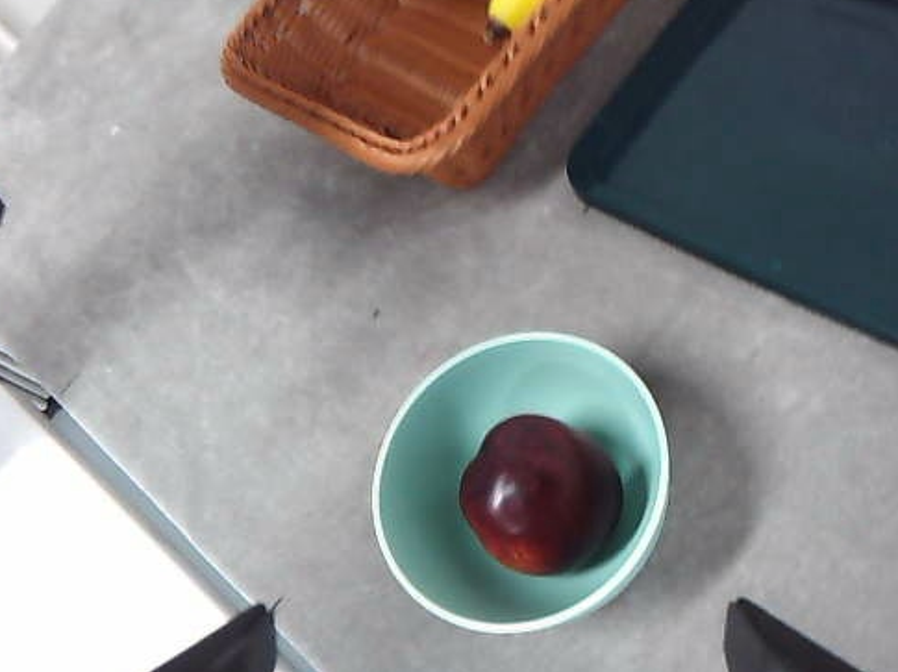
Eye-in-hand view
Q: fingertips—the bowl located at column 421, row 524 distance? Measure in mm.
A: 227 millimeters
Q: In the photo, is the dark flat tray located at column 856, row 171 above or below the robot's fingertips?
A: Above
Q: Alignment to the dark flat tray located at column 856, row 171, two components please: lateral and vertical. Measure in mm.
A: Right: 155 millimeters, up: 45 millimeters
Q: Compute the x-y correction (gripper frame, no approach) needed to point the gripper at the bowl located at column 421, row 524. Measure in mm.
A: Left: 33 millimeters, down: 91 millimeters
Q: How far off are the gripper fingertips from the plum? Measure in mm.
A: 183 millimeters
